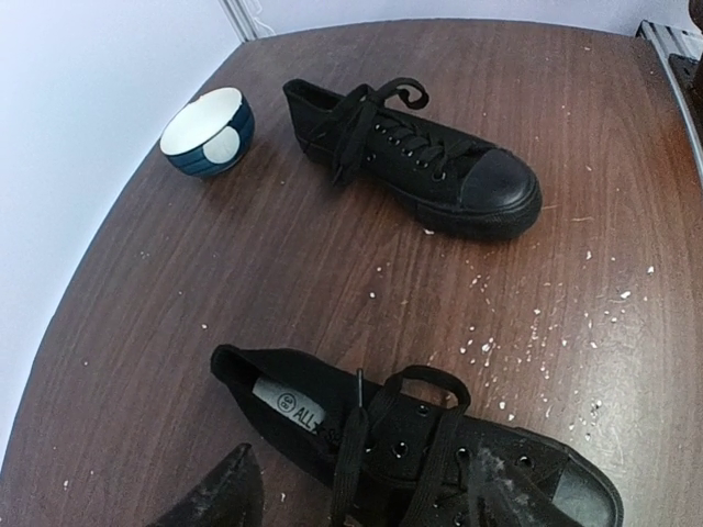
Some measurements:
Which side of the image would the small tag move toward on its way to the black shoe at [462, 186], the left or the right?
right

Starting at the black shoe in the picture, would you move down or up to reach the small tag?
down

